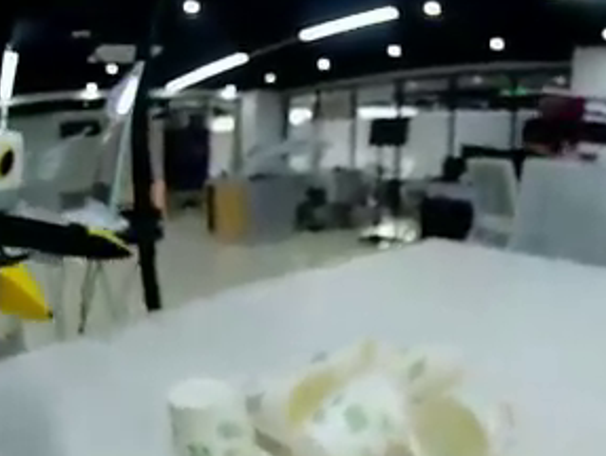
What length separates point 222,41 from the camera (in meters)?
5.548

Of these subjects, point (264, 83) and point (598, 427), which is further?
point (264, 83)

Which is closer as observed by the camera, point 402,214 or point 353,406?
point 353,406

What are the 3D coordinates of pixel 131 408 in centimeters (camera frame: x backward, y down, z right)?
(-41.5, 17.5, -18.6)

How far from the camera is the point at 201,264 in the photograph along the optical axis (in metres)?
4.566

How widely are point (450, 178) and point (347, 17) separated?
224.7 cm

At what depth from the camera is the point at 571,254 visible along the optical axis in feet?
3.251

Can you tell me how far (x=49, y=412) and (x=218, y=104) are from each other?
607.0 centimetres

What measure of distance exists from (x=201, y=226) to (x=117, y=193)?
233.11 inches

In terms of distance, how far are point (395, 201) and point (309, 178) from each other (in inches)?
46.73

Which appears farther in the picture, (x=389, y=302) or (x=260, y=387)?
(x=389, y=302)

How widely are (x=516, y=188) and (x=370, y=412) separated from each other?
1.967m

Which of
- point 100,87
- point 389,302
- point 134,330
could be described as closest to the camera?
point 134,330

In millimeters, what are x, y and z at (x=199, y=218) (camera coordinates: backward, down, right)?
(-6528, -165, -1538)

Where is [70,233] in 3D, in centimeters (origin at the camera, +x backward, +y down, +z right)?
(-37.0, -0.2, -21.4)

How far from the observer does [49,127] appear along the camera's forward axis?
5666mm

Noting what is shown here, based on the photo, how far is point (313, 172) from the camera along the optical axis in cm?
596.5

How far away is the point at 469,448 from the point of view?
265 mm

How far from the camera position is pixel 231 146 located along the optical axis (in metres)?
6.063

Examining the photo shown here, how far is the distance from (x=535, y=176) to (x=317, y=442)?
3.512 ft

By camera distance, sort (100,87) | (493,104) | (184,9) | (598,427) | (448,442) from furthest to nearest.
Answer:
(100,87), (493,104), (184,9), (598,427), (448,442)

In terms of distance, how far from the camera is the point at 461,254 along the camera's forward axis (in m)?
1.069

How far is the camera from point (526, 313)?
0.622m
